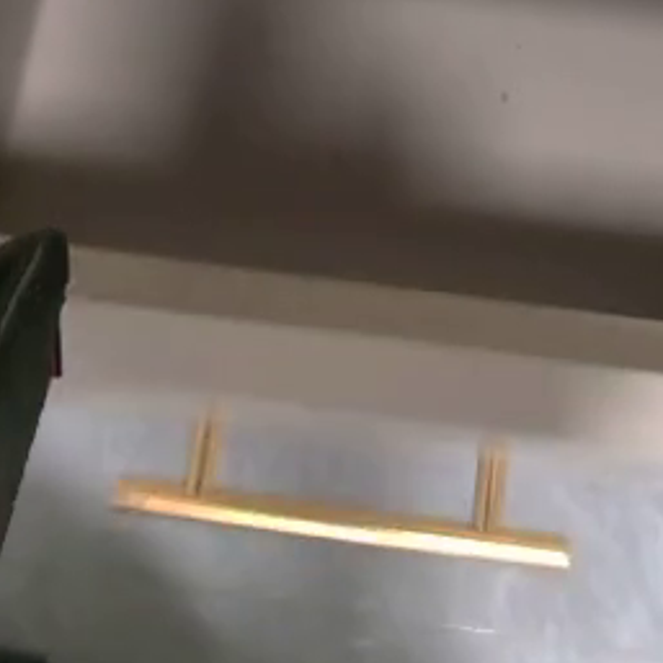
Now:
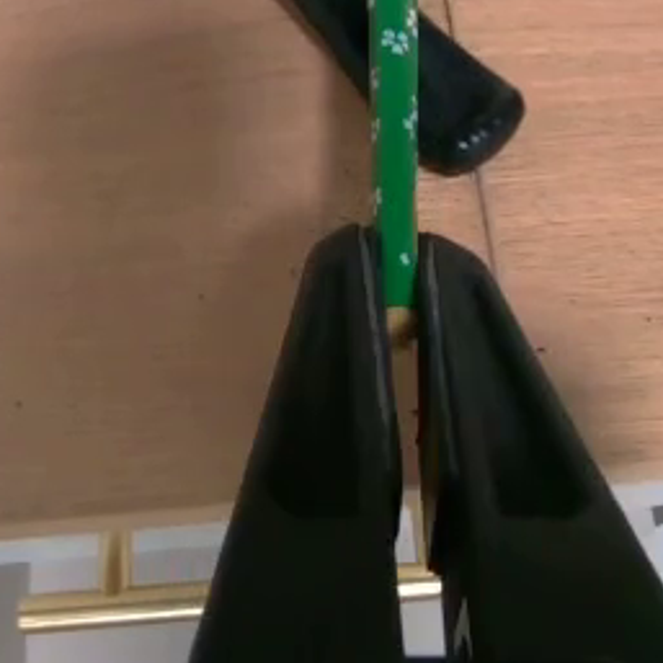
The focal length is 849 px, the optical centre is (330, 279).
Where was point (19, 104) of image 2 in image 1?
out of view
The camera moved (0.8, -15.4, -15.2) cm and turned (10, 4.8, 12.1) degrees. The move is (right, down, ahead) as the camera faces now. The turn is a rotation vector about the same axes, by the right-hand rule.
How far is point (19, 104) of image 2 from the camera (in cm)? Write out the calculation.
In image 1: out of view, so can't triangulate
Estimated depth ~ 18.0 cm
